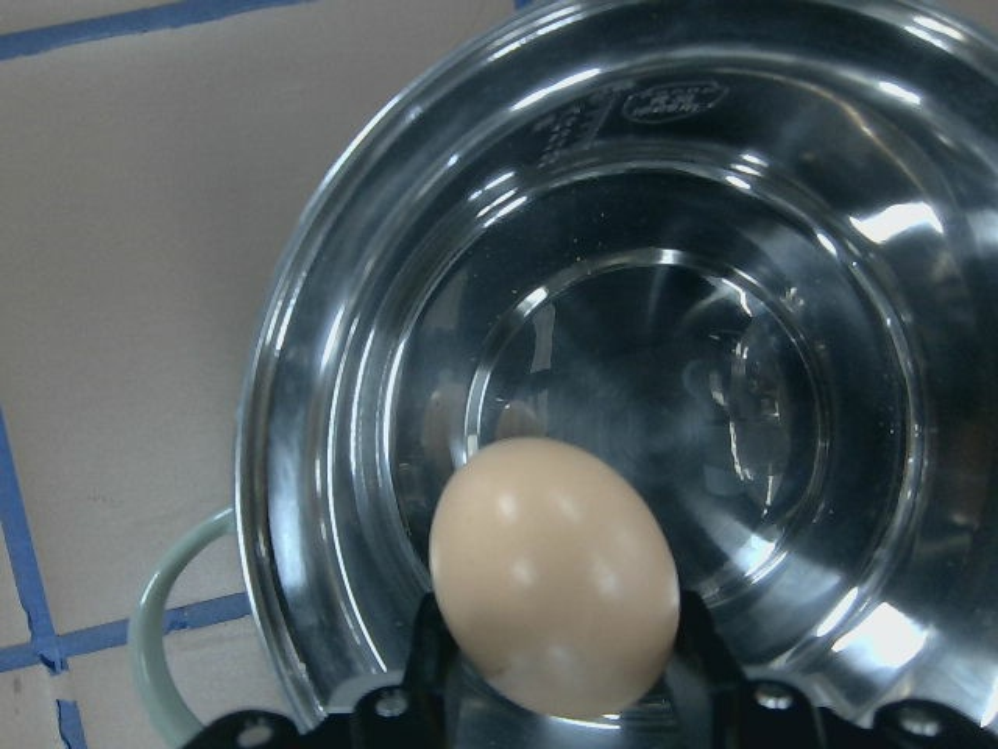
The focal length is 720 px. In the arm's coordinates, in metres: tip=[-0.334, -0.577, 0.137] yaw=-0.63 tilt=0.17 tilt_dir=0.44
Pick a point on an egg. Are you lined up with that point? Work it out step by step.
Egg: pixel (552, 568)
Where the gripper would land: (559, 636)
Offset right in the picture: about -0.005 m
Offset up in the picture: about 0.021 m
Picture right, in the arm's axes = (cos(yaw), sin(yaw)) = (cos(-0.63), sin(-0.63)) = (0.808, -0.589)
Picture up, in the arm's axes = (-sin(yaw), cos(yaw)) = (0.589, 0.808)
Move = offset right * picture right + offset up * picture up = -0.005 * (0.808, -0.589) + 0.021 * (0.589, 0.808) = (0.008, 0.020) m
New position = tip + move = (-0.334, -0.577) + (0.008, 0.020) = (-0.326, -0.557) m
Length of the move = sqrt(0.008^2 + 0.020^2) = 0.022 m
Lined up (within 0.02 m)? 0.022 >= 0.02, so no
